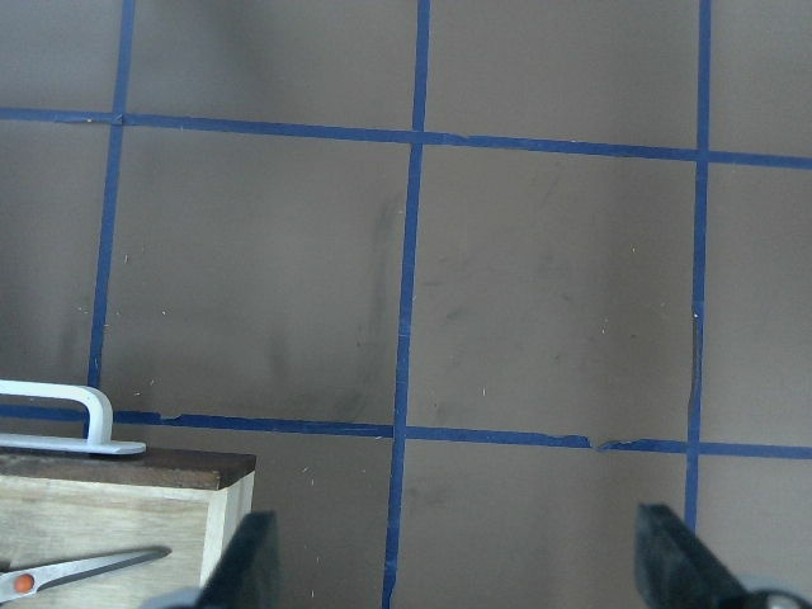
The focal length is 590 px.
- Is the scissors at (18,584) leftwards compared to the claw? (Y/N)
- Y
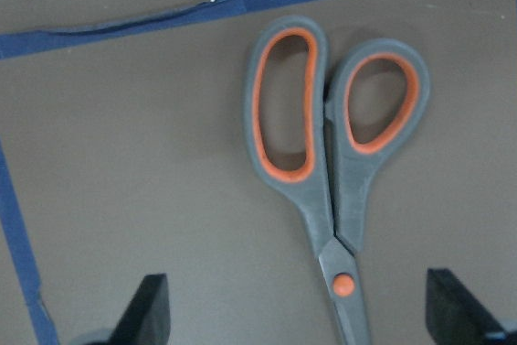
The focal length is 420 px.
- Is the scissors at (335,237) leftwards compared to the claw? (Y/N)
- N
